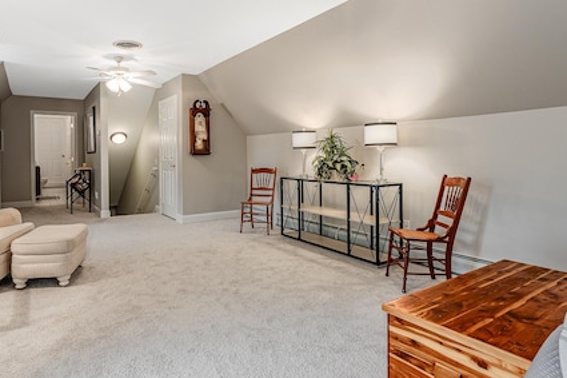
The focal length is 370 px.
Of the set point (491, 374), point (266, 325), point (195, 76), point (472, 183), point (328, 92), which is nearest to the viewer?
point (491, 374)

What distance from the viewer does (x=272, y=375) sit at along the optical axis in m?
1.92

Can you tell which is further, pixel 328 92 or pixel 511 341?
pixel 328 92

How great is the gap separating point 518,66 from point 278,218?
375 centimetres

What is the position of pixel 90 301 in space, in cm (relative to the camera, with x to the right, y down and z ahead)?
(-147, 84, 270)

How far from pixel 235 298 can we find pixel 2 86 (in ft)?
18.6

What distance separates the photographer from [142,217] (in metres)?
6.16

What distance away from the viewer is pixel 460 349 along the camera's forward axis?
1.47m

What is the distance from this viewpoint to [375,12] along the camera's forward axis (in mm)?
3050

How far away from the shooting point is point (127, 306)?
2646mm

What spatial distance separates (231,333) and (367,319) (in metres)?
0.90

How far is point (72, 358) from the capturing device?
1956 millimetres

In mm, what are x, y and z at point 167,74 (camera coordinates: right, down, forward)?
(-1848, -1810, 5512)

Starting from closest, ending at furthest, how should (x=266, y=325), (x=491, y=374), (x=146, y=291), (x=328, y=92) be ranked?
(x=491, y=374) → (x=266, y=325) → (x=146, y=291) → (x=328, y=92)

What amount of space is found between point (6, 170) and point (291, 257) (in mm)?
6428

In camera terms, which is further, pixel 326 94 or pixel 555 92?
pixel 326 94

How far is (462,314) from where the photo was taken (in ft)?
5.41

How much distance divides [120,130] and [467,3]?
6360mm

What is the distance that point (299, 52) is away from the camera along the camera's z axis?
157 inches

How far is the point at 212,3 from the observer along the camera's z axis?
2966 millimetres

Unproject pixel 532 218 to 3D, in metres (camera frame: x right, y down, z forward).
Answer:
(1.94, 0.21, 3.23)

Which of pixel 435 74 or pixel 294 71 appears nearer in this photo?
pixel 435 74

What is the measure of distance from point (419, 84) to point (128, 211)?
7.04 metres
